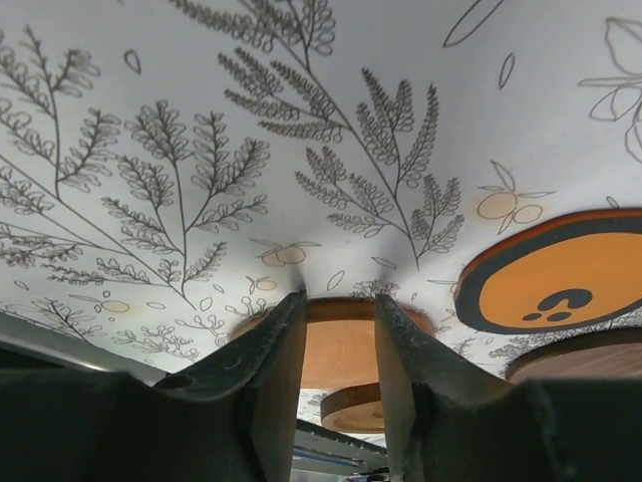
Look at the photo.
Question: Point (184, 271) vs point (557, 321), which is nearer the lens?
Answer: point (184, 271)

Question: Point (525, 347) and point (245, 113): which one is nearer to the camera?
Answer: point (245, 113)

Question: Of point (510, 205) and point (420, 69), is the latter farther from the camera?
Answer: No.

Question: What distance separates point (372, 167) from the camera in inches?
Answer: 4

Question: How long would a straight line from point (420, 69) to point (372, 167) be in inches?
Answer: 1

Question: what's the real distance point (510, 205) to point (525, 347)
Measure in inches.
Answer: 5

